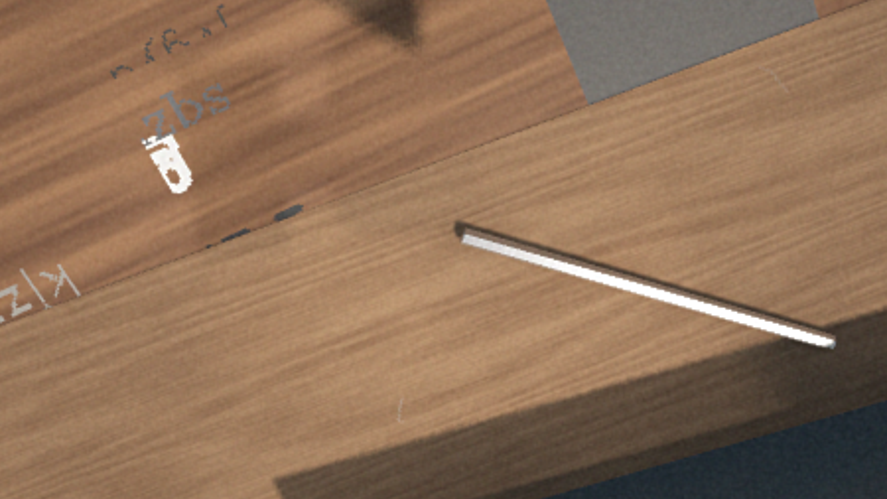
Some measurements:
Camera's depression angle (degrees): 72
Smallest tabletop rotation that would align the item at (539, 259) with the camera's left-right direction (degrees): 17
